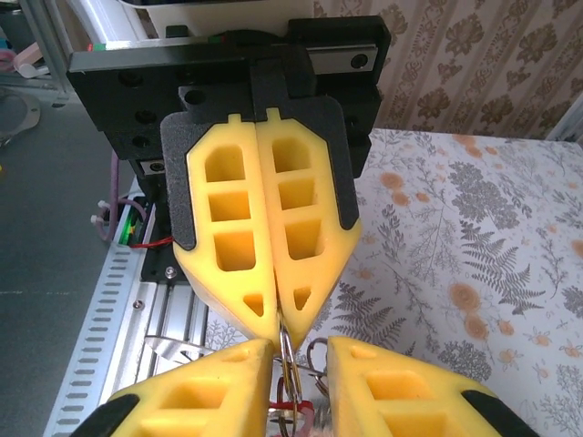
To push the silver blade seen at (172, 346) off the nearer of the photo's left and right edges, which side of it do I poke, left or right?
=> right
To line up the gripper with the silver blade seen at (172, 346), which way, left or right, should the gripper be moved in the camera's view?
=> left
